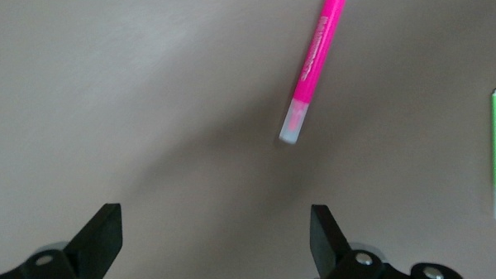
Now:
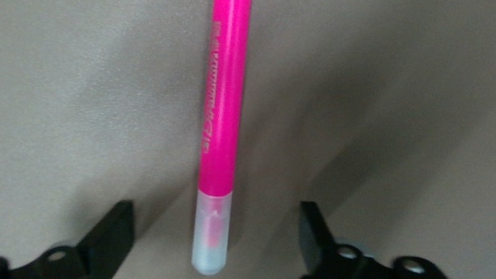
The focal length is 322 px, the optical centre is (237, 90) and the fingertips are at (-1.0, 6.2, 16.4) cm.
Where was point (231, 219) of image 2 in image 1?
[304, 118]
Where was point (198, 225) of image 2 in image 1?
[288, 116]
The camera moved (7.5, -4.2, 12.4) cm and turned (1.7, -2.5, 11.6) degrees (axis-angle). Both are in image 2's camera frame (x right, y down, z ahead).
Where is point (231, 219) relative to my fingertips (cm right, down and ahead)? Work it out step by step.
In image 1: (304, 118)
Lens distortion: small
Corrected for the turn = (304, 118) rotated by (-1.7, 2.5, -11.6) degrees = (324, 112)
Parallax in y = 112 - 219 = -107 px
Pixels from centre = 112 - 90 = 22 px
Depth = (focal length * move down - pixels from centre * move ahead) / parallax = (322 * (-4.2) - 22 * 12.4) / (-107) = (-1352.4 - 272.8) / (-107) = -1625.2 / (-107) = 15.2 cm
Right of the camera = (x - centre x) * depth / focal length = (231 - 237) * 15.2 / 322 = -0.3 cm
Down from the camera = (y - centre y) * depth / focal length = (219 - 90) * 15.2 / 322 = 6.1 cm
Offset = (right, down, depth) - fingertips = (-0.3, 6.1, 15.2) - (-1.0, 6.2, 16.4) = (0.7, -0.1, -1.2) cm
If I closed now, would that point be between the fingertips? yes
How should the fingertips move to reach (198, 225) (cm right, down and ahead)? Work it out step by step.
In image 1: (288, 116)
Lens distortion: small
Corrected for the turn = (288, 116) rotated by (-1.7, 2.5, -11.6) degrees = (308, 113)
Parallax in y = 113 - 225 = -112 px
Pixels from centre = 113 - 90 = 23 px
Depth = (focal length * move down - pixels from centre * move ahead) / parallax = (322 * (-4.2) - 23 * 12.4) / (-112) = (-1352.4 - 285.2) / (-112) = -1637.6 / (-112) = 14.6 cm
Right of the camera = (x - centre x) * depth / focal length = (198 - 237) * 14.6 / 322 = -1.8 cm
Down from the camera = (y - centre y) * depth / focal length = (225 - 90) * 14.6 / 322 = 6.1 cm
Offset = (right, down, depth) - fingertips = (-1.8, 6.1, 14.6) - (-1.0, 6.2, 16.4) = (-0.8, -0.1, -1.8) cm
If I closed now, would that point be between the fingertips? yes
